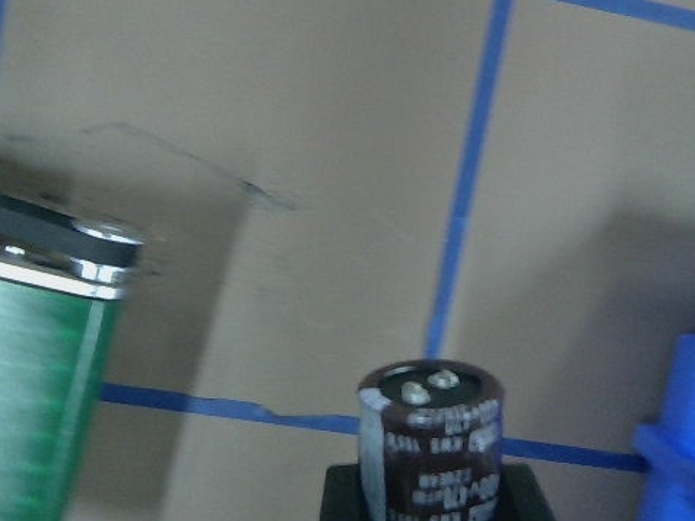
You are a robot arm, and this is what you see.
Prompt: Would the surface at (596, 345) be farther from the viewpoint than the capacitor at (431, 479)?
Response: yes

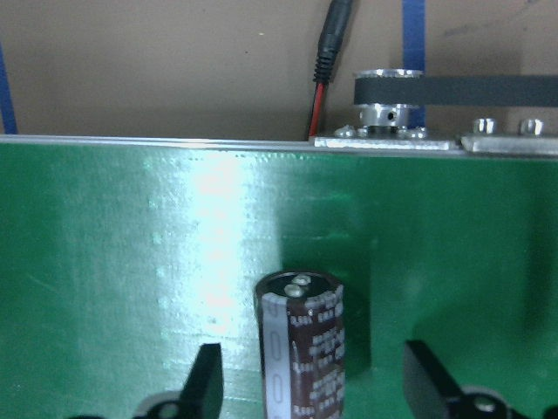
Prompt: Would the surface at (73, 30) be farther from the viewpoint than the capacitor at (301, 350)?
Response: yes

